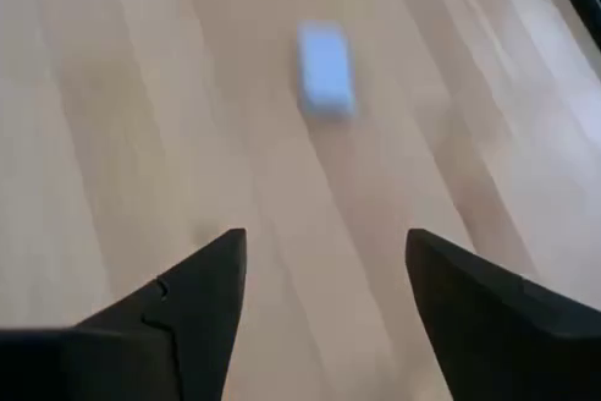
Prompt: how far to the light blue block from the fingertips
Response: 19.2 centimeters

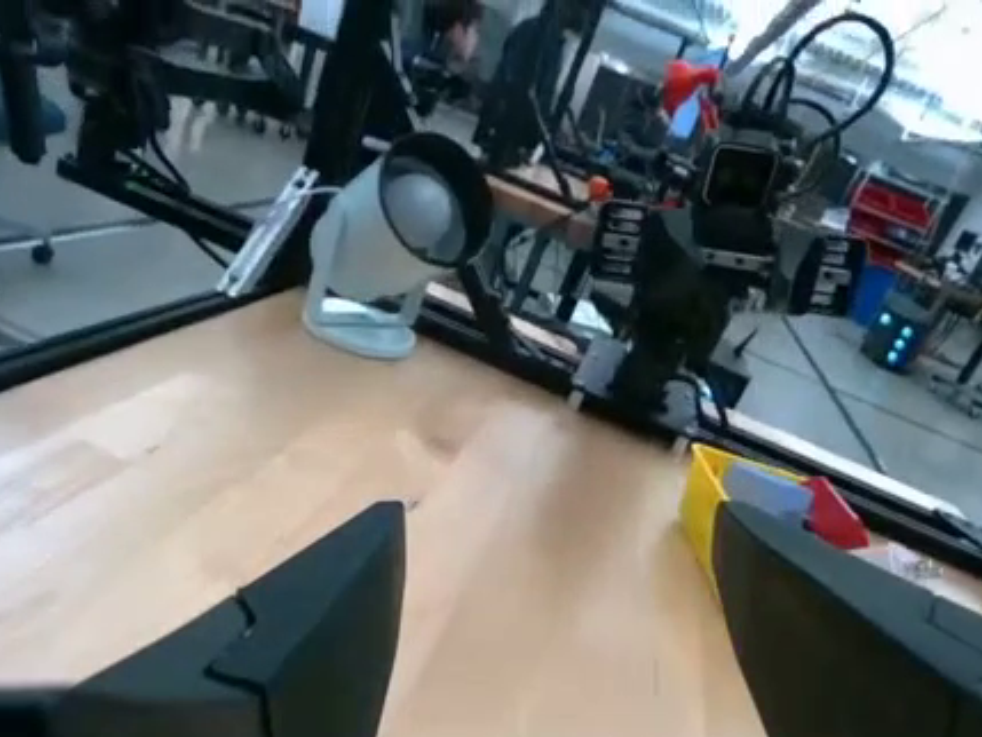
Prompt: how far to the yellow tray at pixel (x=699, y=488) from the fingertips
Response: 44.0 centimeters

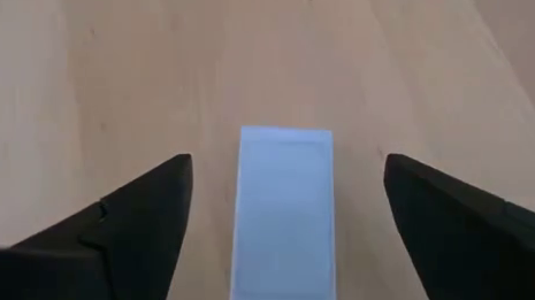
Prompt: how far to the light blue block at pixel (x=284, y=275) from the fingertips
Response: 3.9 centimeters

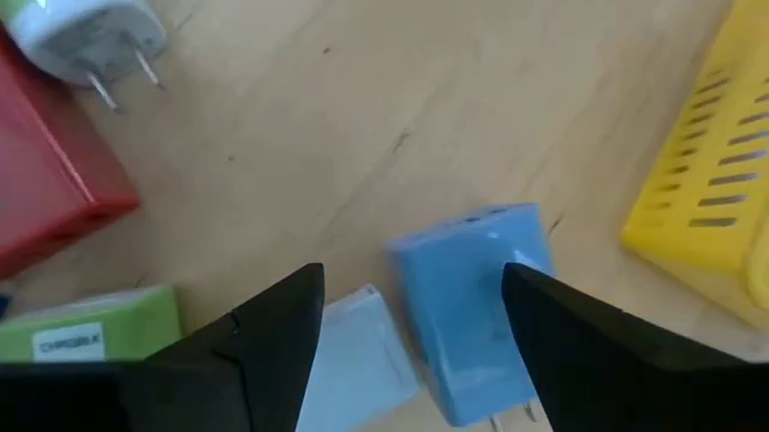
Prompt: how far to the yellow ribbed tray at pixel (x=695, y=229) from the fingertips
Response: 8.7 centimeters

